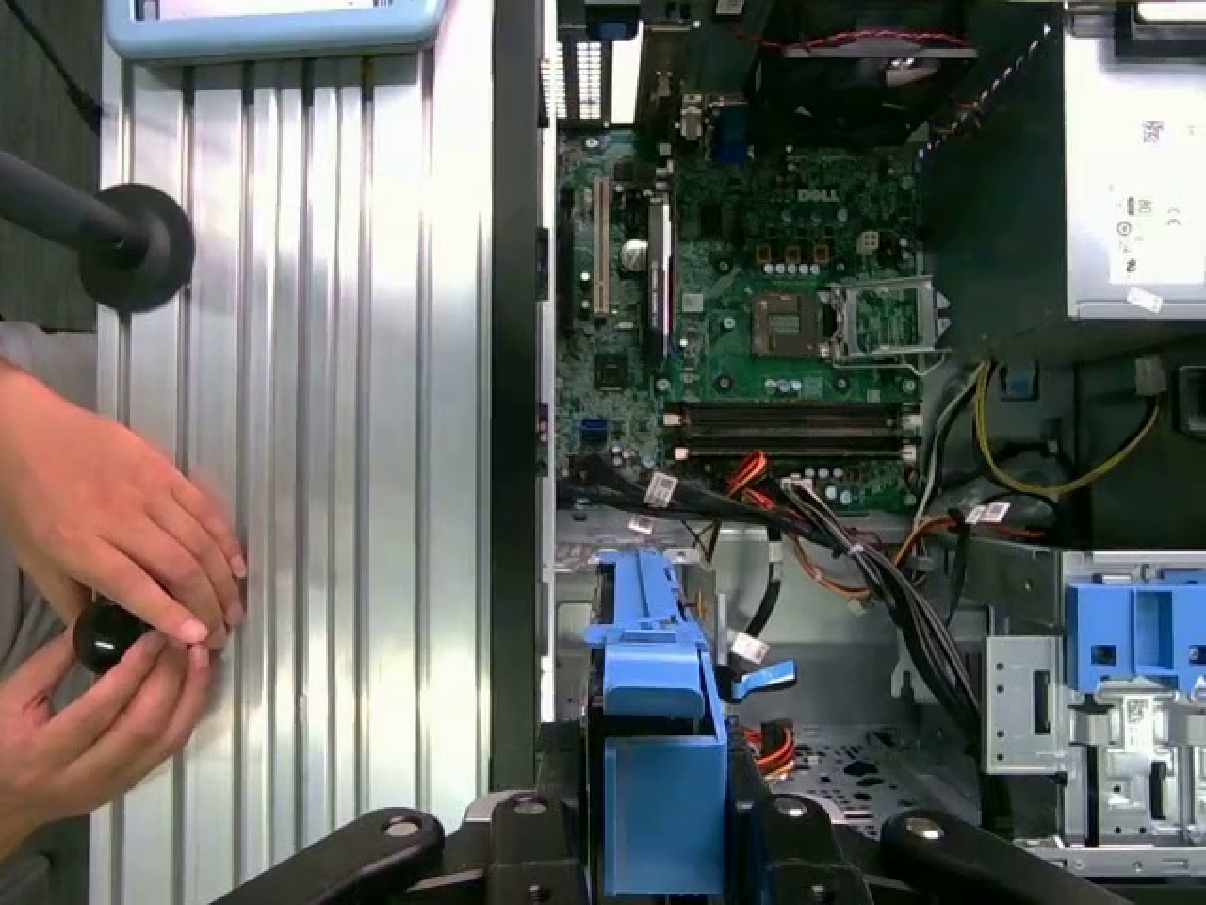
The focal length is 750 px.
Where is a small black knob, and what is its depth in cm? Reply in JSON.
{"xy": [104, 636], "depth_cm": 43.2}
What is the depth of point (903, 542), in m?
0.476
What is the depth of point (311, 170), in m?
0.493
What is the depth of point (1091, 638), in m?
0.318
